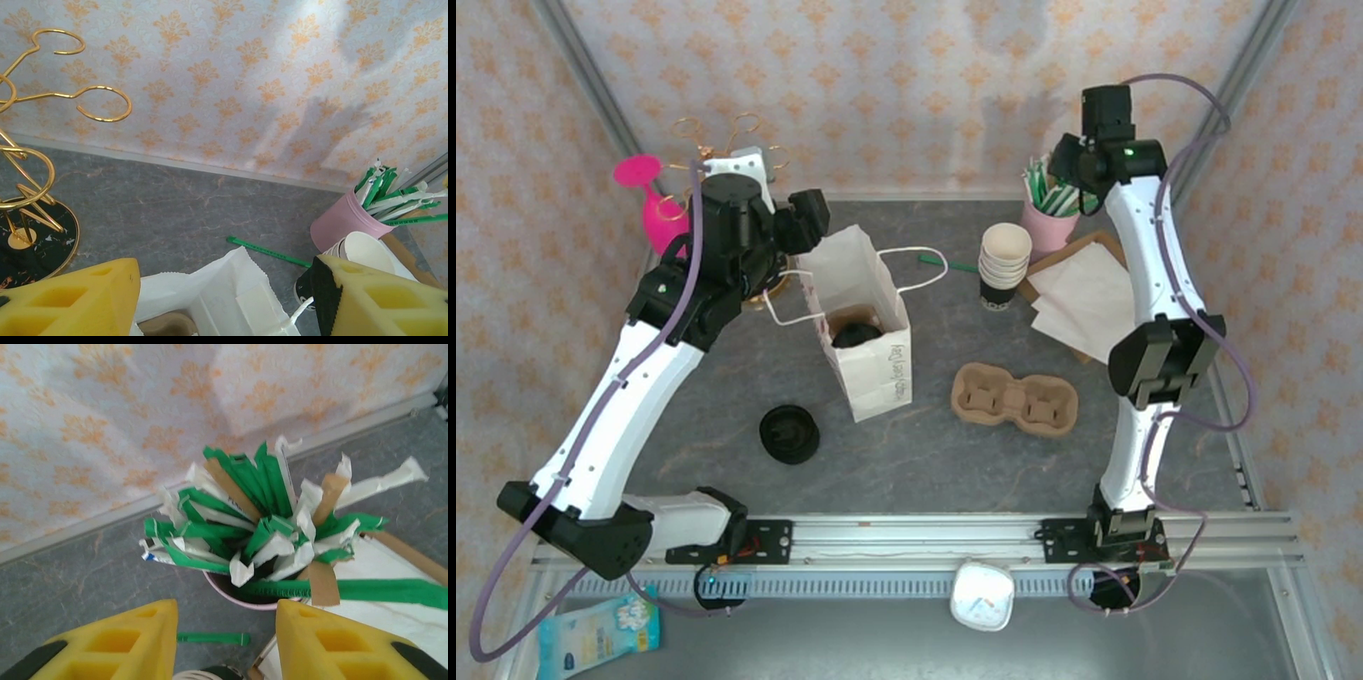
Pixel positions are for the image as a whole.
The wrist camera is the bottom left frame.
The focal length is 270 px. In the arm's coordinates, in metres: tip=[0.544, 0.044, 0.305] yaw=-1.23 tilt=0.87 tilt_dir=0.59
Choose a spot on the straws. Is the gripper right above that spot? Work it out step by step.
Straws: pixel (266, 519)
Going straight down, the gripper lands at: (288, 616)
Offset right in the picture ≈ 0.005 m (as if seen from straight overhead; perspective puts the point's pixel left of the landing spot)
Offset up in the picture ≈ 0.059 m
Picture right, in the arm's axes = (cos(yaw), sin(yaw)) = (cos(-1.23), sin(-1.23)) = (0.334, -0.942)
Picture up, in the arm's axes = (-sin(yaw), cos(yaw)) = (0.942, 0.334)
Move = offset right × picture right + offset up × picture up = 0.005 × (0.334, -0.942) + 0.059 × (0.942, 0.334) = (0.057, 0.015) m
New position = tip + move = (0.544, 0.044) + (0.057, 0.015) = (0.601, 0.059) m
Length of the move = √(0.057² + 0.015²) = 0.059 m
Lined up (within 0.02 m)? 0.059 ≥ 0.02, so no
